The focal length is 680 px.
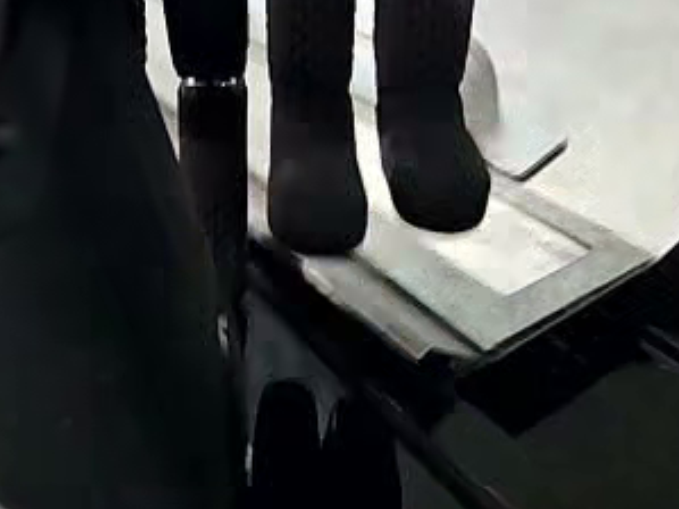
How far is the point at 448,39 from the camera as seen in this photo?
115mm

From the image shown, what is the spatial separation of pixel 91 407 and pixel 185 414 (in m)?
0.013

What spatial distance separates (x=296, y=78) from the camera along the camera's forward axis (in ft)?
0.399

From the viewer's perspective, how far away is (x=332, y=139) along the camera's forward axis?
0.129 metres

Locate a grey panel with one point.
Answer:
[643, 92]

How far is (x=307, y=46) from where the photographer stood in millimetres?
118

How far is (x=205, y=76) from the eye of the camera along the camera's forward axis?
0.405 ft

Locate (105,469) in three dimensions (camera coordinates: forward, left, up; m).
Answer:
(0.072, 0.025, -0.023)

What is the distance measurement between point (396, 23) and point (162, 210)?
0.221 feet

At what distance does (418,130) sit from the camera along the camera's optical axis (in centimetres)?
12.6

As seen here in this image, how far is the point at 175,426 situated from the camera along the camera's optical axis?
76 mm

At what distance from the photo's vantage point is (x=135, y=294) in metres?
0.065

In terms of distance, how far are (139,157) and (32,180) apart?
0.012m

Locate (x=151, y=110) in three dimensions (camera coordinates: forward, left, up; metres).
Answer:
(0.066, 0.019, 0.014)
